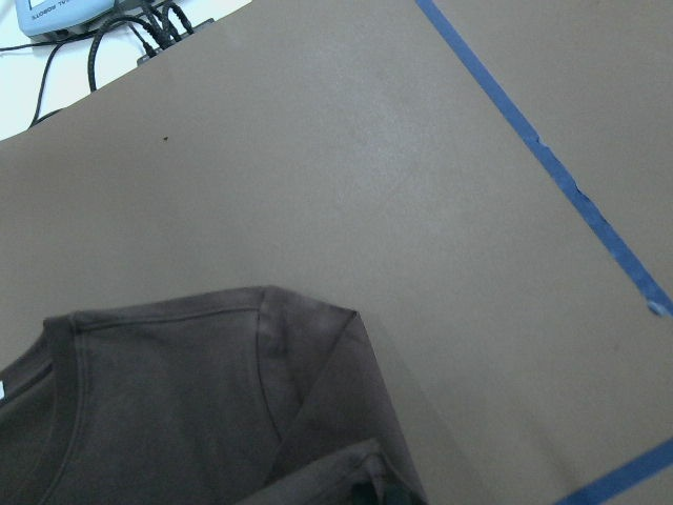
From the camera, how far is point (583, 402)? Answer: Roughly 25.4 cm
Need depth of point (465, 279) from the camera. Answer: Roughly 28.7 cm
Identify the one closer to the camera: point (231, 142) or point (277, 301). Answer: Point (277, 301)
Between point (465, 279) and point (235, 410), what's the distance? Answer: Roughly 15.6 cm
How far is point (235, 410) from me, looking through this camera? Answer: Roughly 28.7 cm
